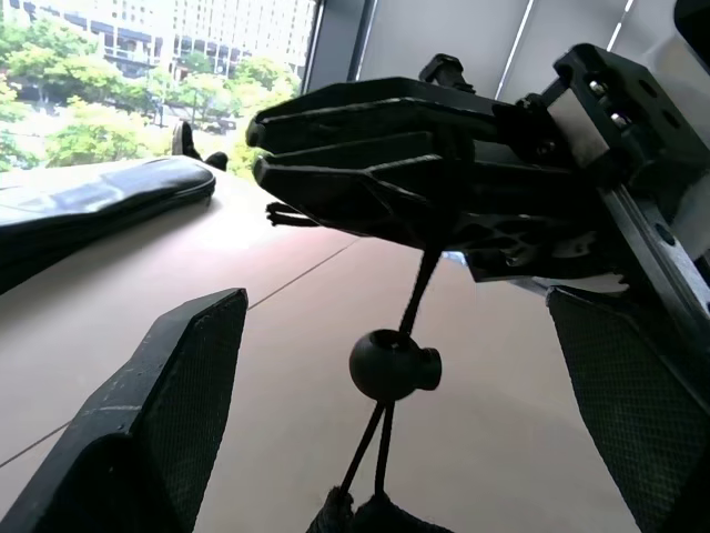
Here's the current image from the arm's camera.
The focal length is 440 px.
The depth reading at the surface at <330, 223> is 9.8 centimetres.
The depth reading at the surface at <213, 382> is 8.1 centimetres.
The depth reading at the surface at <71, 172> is 46.6 centimetres.
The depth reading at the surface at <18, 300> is 32.9 centimetres.
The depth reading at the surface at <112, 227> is 44.2 centimetres.
